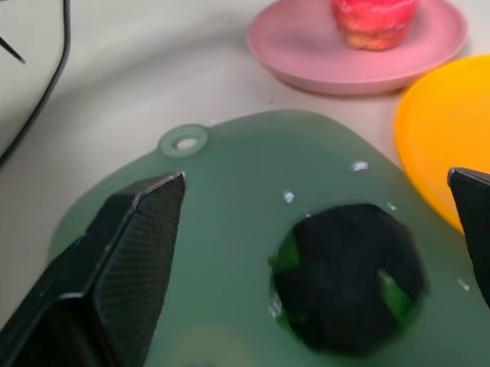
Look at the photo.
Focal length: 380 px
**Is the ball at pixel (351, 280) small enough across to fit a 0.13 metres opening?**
Yes.

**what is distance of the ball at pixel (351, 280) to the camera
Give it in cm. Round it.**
About 14 centimetres.

